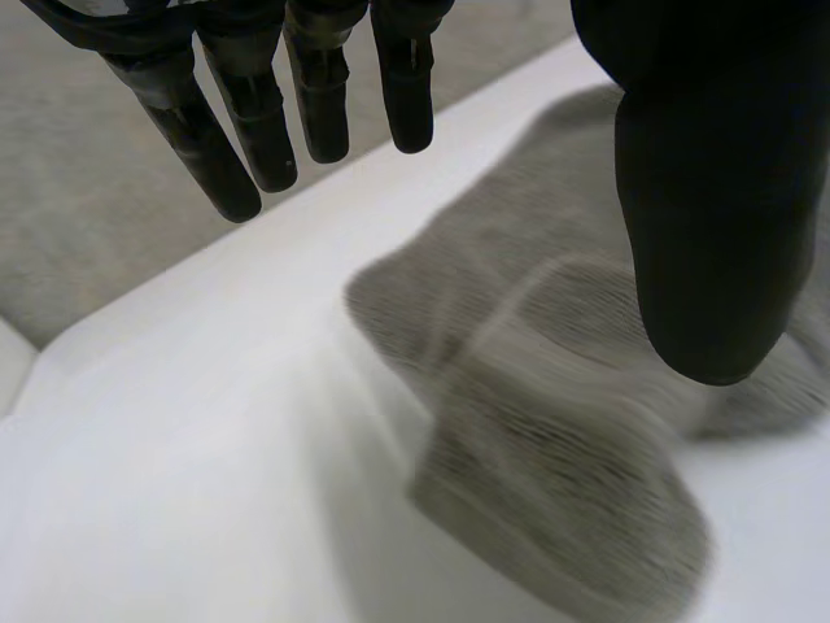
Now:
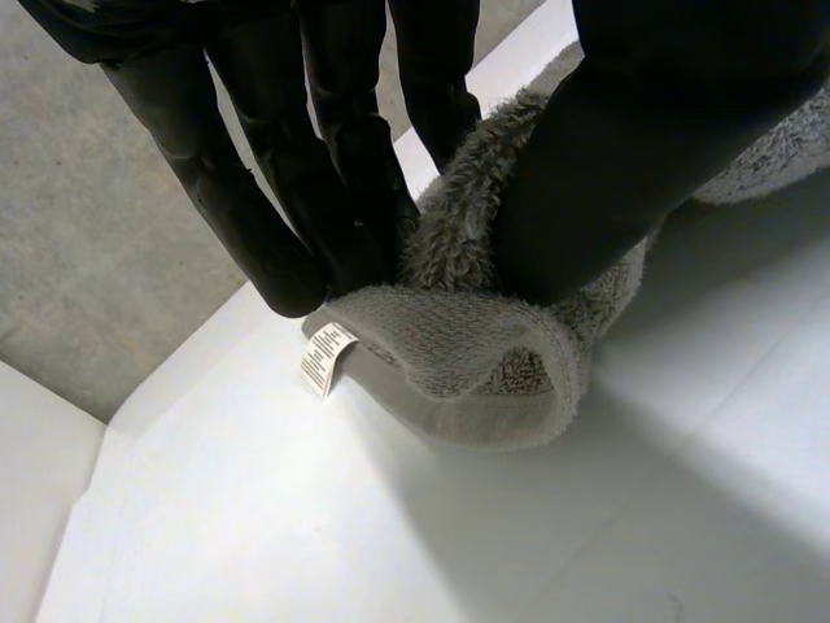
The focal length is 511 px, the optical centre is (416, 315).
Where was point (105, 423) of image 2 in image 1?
[39, 350]
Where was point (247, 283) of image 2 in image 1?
[201, 250]
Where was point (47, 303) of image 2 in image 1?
[4, 228]
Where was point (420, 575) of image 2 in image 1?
[263, 542]
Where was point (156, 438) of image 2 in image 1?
[87, 380]
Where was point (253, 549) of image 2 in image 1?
[151, 498]
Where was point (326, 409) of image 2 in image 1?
[235, 398]
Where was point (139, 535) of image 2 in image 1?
[57, 465]
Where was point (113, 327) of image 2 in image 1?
[64, 263]
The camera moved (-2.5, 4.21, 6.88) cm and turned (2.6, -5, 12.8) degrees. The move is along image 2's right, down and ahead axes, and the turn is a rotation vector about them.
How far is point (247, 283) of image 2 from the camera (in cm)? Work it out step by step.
Same point in image 1: (201, 250)
Lens distortion: small
Corrected for the turn = (201, 250) rotated by (-2.6, 5, -12.8) degrees = (246, 318)
Parallax in y = 318 − 283 = 35 px
Pixels from centre = 318 − 315 = 3 px
Depth = (focal length × move down − pixels from centre × move ahead) ÷ parallax = (511 × 4.21 − 3 × 6.88) ÷ 35 = (2151.31 − 20.64) ÷ 35 = 2130.67 ÷ 35 = 60.9 cm
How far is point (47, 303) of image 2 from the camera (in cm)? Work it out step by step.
Same point in image 1: (4, 228)
Lens distortion: small
Corrected for the turn = (4, 228) rotated by (-2.6, 5, -12.8) degrees = (68, 339)
Parallax in y = 339 − 303 = 36 px
Pixels from centre = 339 − 315 = 24 px
Depth = (focal length × move down − pixels from centre × move ahead) ÷ parallax = (511 × 4.21 − 24 × 6.88) ÷ 36 = (2151.31 − 165.12) ÷ 36 = 1986.19 ÷ 36 = 55.2 cm
